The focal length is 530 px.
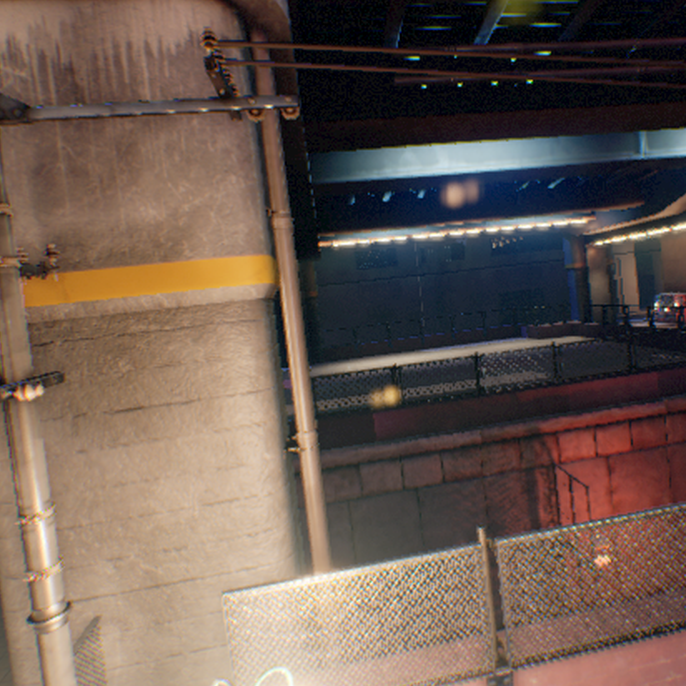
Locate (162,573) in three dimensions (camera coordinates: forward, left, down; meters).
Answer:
(6.34, 1.90, 2.49)

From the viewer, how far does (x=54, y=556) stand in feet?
14.8

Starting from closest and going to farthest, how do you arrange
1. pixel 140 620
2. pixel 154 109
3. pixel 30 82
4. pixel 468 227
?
pixel 154 109, pixel 30 82, pixel 140 620, pixel 468 227

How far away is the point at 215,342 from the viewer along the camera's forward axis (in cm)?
614

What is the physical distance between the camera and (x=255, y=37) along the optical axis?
6.28 m

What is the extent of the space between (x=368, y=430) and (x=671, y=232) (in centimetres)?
3037

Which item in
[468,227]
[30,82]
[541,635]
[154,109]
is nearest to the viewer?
[154,109]

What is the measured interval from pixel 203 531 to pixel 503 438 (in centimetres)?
1127

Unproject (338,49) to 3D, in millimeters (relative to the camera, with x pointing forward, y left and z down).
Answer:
(3701, 13, -2096)

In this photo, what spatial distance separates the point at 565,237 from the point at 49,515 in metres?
39.3

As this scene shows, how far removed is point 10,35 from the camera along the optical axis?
577 cm

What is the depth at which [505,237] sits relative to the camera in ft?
156

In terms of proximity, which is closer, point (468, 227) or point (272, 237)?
point (272, 237)

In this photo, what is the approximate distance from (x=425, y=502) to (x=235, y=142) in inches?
491

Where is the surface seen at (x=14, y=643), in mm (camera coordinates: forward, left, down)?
(6438, 3400, 3150)

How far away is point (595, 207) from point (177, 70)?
26299mm

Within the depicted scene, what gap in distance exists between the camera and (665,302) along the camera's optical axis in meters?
34.6

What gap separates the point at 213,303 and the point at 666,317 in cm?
3735

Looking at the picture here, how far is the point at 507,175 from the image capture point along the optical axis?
16.3m

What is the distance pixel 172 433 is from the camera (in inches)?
245

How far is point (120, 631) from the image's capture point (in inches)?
251

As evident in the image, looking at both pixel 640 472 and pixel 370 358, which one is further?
pixel 370 358

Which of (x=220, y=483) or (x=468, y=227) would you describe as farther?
(x=468, y=227)
